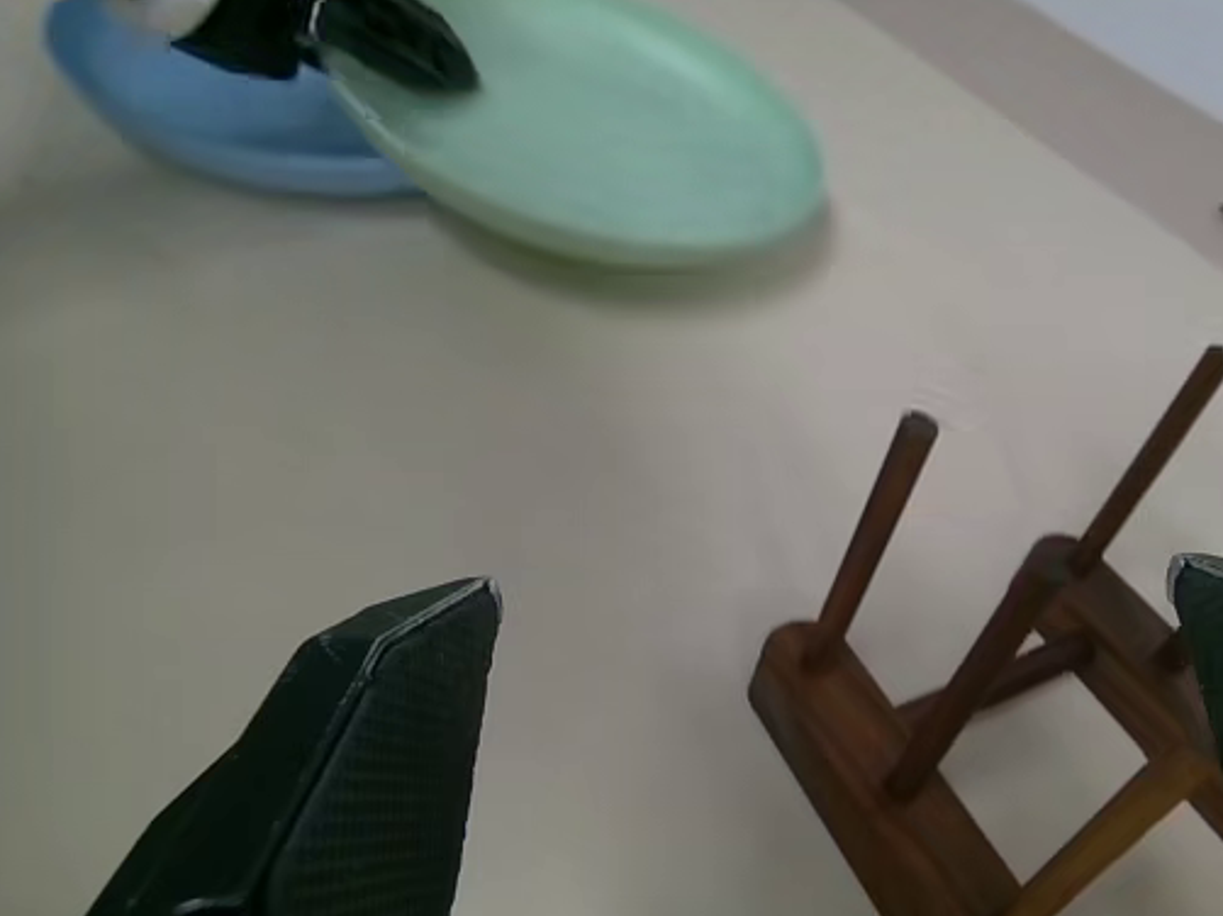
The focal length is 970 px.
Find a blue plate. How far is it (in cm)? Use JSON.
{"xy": [222, 123], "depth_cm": 35.6}
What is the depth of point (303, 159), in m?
0.330
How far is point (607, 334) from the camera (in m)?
0.333
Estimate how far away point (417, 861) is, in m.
0.077
